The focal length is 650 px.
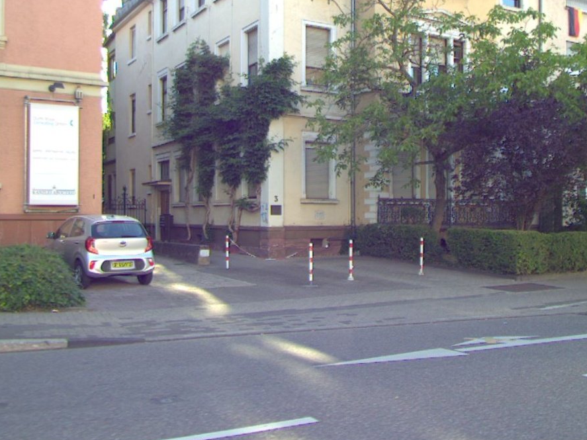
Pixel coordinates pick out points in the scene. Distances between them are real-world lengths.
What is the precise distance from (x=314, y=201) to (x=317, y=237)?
1172 mm

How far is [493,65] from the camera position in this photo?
16088 mm

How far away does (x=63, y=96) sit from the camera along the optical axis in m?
17.5

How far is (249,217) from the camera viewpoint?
21.9 meters

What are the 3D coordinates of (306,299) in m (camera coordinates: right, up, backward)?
(0.22, -1.39, -11.93)

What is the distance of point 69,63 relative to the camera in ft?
57.7

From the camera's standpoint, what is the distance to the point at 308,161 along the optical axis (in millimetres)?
21950

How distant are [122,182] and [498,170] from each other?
23524mm

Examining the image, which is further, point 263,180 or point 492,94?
point 263,180

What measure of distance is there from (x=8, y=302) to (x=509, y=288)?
31.4ft

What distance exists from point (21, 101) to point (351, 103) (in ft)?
30.9

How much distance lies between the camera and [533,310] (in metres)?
11.5

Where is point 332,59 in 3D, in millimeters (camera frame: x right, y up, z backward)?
(1058, 4233, -17834)

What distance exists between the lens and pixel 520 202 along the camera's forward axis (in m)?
16.9

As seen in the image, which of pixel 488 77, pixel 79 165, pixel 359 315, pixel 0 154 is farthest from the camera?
pixel 79 165

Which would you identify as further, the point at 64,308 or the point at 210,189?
the point at 210,189

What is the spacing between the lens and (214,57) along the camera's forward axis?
23.8 metres

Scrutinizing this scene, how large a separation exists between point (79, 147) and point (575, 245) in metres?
13.4

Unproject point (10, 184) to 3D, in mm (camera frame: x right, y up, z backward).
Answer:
(-7421, 899, -16854)

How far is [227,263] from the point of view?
18.2 meters

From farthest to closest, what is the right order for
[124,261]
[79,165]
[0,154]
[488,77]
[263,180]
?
[263,180], [79,165], [0,154], [488,77], [124,261]

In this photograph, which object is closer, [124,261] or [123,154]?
[124,261]

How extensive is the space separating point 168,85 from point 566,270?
18350 millimetres
